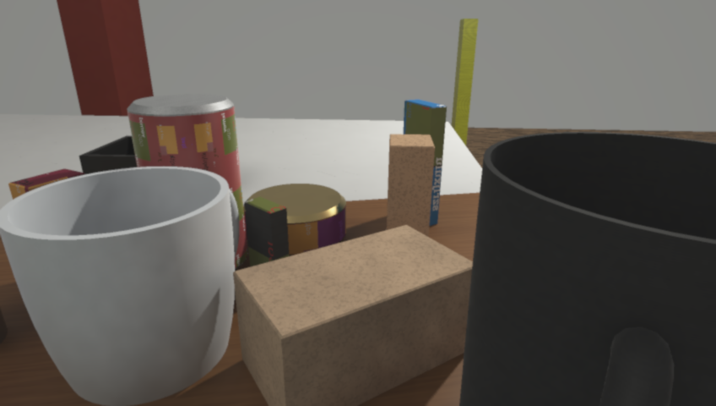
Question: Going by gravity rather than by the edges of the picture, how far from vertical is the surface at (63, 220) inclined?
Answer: 1 degree.

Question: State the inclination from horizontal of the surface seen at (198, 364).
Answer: 78 degrees.

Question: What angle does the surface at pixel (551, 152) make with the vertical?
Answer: 0 degrees.

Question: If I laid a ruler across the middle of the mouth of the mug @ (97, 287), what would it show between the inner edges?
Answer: 3.5 inches.

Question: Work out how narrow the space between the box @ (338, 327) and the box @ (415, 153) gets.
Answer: 2.3 inches.

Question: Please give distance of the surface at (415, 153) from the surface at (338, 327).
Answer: 6.5 inches.

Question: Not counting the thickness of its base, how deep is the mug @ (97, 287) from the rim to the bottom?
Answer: 3.4 inches.

